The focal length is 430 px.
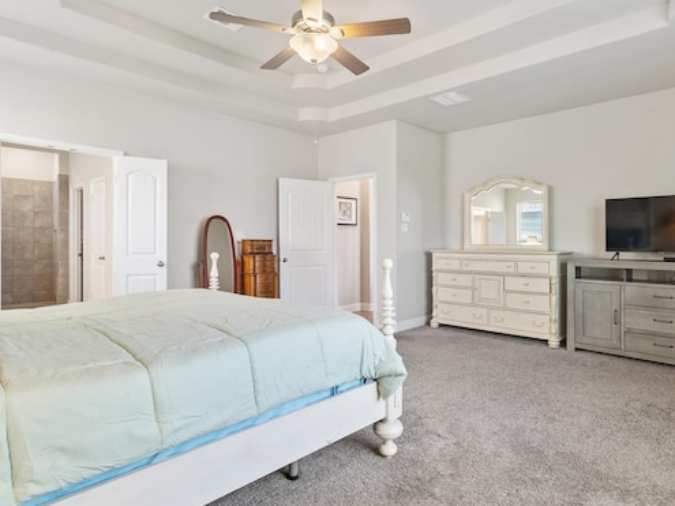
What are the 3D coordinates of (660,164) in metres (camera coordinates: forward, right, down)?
(4.03, 3.17, -0.87)

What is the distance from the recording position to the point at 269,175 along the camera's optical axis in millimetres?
5562

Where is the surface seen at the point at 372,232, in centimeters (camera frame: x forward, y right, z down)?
(545, 46, -26)

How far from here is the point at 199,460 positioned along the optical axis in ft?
5.03

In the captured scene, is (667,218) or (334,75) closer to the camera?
(667,218)

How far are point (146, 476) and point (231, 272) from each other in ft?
12.4

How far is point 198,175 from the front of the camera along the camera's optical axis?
194 inches

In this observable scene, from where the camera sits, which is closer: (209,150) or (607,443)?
(607,443)

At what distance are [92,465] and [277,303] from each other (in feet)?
4.33

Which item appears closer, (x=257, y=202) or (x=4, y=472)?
(x=4, y=472)

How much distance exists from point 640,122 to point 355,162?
3.18 metres

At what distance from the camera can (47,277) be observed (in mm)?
6797

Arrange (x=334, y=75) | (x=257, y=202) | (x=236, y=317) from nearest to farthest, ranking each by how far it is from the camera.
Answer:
(x=236, y=317), (x=334, y=75), (x=257, y=202)

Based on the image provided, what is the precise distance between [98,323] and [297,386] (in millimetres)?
963

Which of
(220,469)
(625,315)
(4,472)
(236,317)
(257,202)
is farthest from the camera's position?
(257,202)

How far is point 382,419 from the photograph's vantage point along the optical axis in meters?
2.20

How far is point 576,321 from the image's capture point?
4093 mm

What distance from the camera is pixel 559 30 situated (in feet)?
10.5

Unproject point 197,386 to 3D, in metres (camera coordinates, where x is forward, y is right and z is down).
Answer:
(1.51, -0.47, 0.46)

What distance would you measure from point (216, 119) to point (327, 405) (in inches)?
159

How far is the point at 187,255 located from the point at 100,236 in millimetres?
1107

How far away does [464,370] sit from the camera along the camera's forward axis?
3.61m

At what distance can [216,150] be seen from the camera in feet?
16.7
